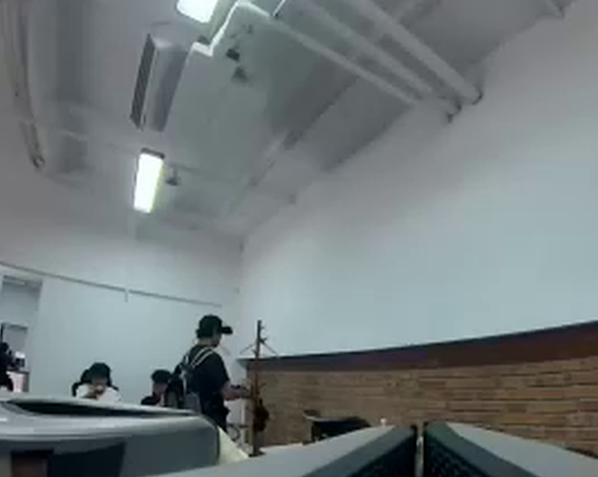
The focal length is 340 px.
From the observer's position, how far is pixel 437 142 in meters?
1.91

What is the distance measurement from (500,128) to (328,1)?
3.846 feet

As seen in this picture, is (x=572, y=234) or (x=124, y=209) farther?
(x=124, y=209)

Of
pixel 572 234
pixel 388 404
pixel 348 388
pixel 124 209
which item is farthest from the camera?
pixel 124 209

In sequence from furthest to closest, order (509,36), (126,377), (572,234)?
(126,377) → (509,36) → (572,234)

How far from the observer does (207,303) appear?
461.4 centimetres

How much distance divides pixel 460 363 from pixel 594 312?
803 mm

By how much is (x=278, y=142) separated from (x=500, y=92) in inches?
75.96

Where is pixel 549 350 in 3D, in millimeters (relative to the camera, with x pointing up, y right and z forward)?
(-488, 1033, 1112)

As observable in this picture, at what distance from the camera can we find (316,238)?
3.06 meters

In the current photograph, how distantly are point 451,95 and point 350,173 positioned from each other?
1.14 meters

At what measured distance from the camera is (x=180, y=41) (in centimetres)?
177.2

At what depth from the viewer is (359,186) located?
8.560 ft

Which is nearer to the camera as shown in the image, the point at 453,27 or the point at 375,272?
the point at 453,27

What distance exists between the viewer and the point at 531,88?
1.35 meters

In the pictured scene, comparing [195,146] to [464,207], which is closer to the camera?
[464,207]

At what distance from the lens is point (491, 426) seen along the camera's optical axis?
1282 mm

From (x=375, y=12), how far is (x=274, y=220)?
2957 mm

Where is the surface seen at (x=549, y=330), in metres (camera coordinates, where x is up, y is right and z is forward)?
(-0.400, 1.041, 1.130)

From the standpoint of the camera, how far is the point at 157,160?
293.9cm

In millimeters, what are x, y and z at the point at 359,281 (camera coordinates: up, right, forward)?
(-294, 405, 2314)

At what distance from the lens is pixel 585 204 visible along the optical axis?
3.272ft

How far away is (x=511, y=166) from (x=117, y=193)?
4.59 metres
